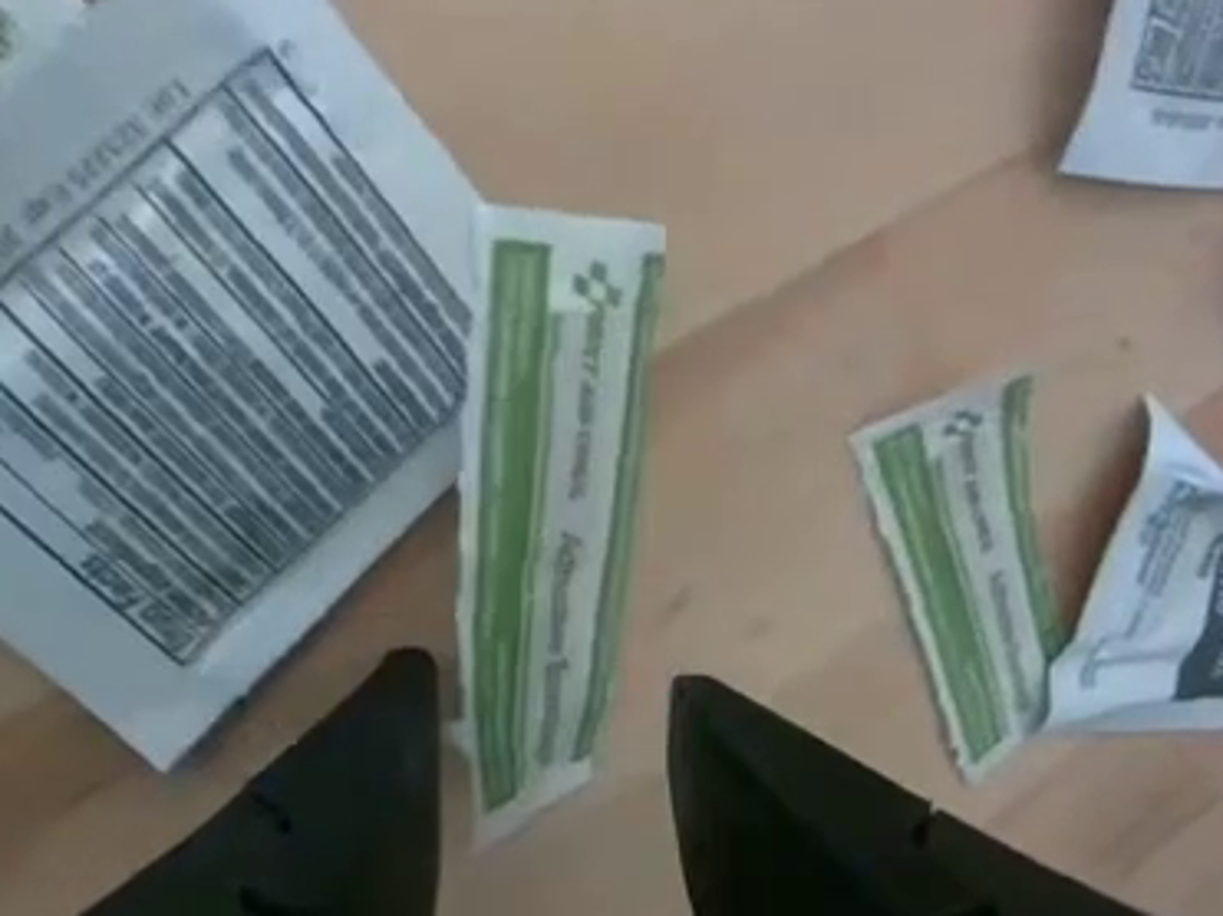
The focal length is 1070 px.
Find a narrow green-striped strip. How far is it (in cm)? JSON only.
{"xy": [515, 327], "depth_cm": 9.8}
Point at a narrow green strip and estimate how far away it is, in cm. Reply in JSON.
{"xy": [1023, 387], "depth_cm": 13.0}
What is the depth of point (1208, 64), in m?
0.124
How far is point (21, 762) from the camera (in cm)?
9.5
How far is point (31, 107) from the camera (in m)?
0.079
